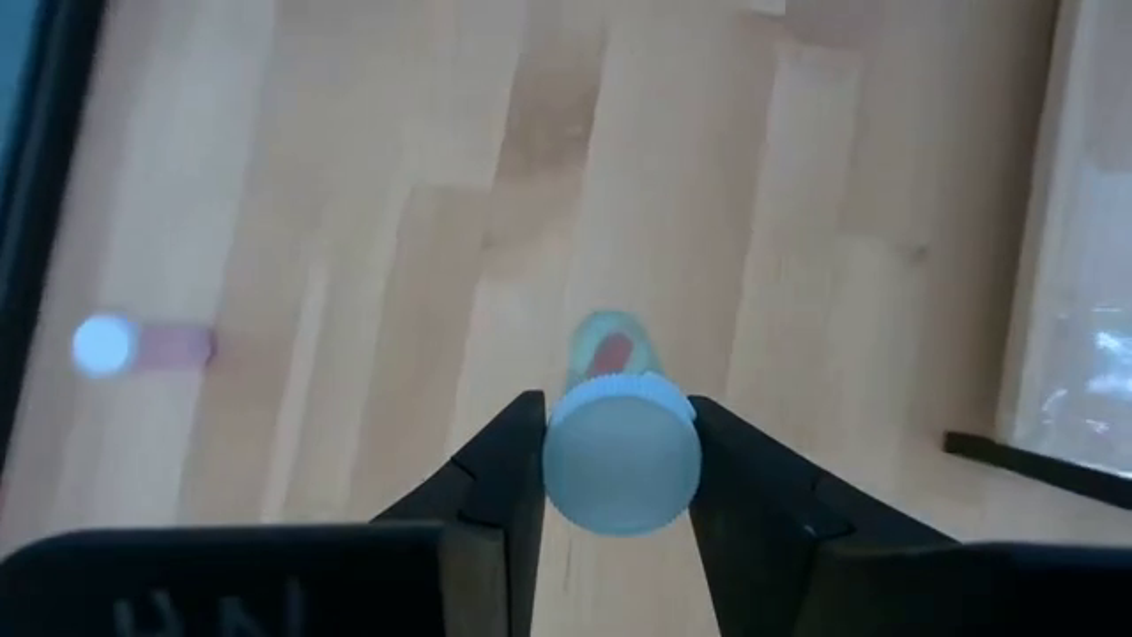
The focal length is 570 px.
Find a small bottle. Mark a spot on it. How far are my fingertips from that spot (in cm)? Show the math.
Where the fingertips would meet: pixel (624, 424), depth ≈ 11.0 cm
Small bottle: pixel (623, 441), depth ≈ 8.9 cm
Forward = object depth − fingertip depth = 8.9 − 11.0 = -2.1 cm
Right of the fingertips ≈ -0.2 cm
Down from the fingertips ≈ -0.1 cm
Total distance = √(forward² + right² + down²) = √((-2.1)² + (-0.2)² + (-0.1)²) = 2.1 cm
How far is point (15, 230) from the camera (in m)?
0.307
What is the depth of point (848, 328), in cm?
30.2
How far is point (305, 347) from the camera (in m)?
0.313
